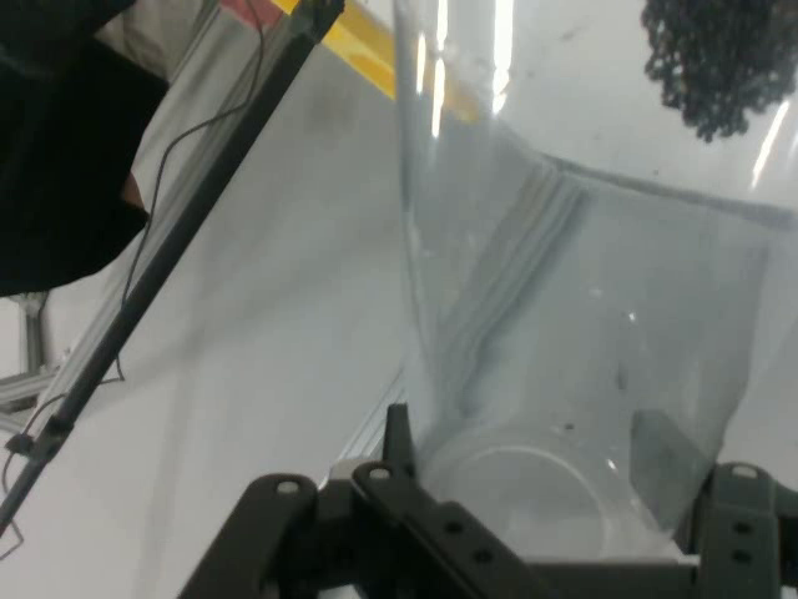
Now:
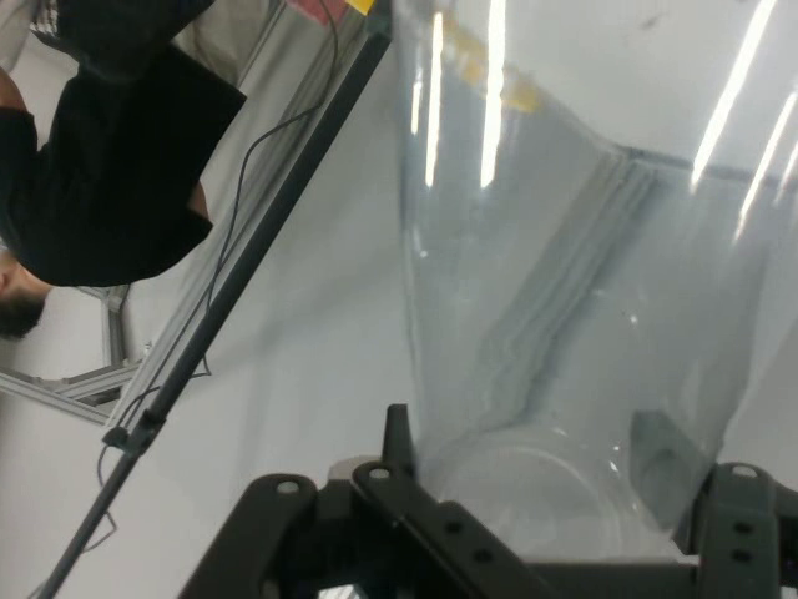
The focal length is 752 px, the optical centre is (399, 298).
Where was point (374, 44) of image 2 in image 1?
[298, 44]
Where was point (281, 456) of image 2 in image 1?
[202, 465]
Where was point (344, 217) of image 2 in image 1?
[274, 223]
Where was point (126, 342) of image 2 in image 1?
[45, 348]
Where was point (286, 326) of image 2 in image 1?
[211, 332]
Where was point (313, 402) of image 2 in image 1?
[237, 410]
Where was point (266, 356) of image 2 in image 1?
[190, 363]
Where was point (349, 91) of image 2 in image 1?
[272, 91]
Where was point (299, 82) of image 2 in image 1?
[232, 86]
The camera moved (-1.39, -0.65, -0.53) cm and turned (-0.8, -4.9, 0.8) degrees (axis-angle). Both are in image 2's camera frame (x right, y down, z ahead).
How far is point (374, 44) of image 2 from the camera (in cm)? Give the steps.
Match in image 1: (298, 44)
Lens distortion: small
Without the rotation = (298, 44) rotated by (0.8, 4.9, -0.8) degrees = (359, 35)
Shift in x = 359 - 374 = -15 px
Pixels from centre = 359 - 399 = -40 px
Depth = (focal length · move right - pixels from centre · move ahead) / shift = (752 · (-1.39) - (-40) · (-0.53)) / (-15) = (-1045.28 - 21.2) / (-15) = -1066.48 / (-15) = 71.1 cm
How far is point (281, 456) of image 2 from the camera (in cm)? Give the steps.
Match in image 1: (202, 465)
Lens distortion: small
Without the rotation = (202, 465) rotated by (0.8, 4.9, -0.8) degrees = (272, 453)
Shift in x = 272 - 281 = -9 px, too small to triangulate
Estimated depth ≈ 138.3 cm
